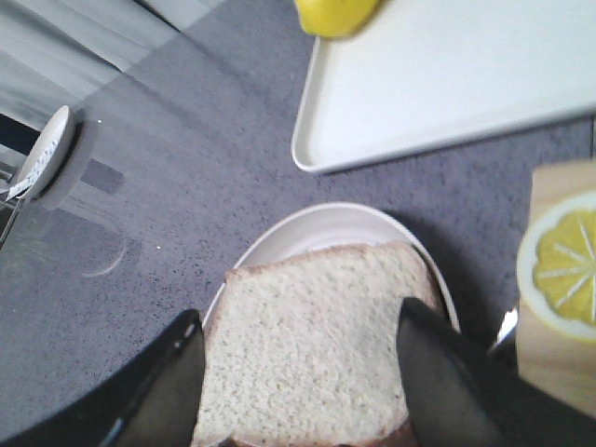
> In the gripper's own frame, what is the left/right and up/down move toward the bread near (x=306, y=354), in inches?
It's 0.1 inches to the right and 2.3 inches down in the gripper's frame.
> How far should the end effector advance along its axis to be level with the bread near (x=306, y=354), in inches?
Still 2.7 inches.
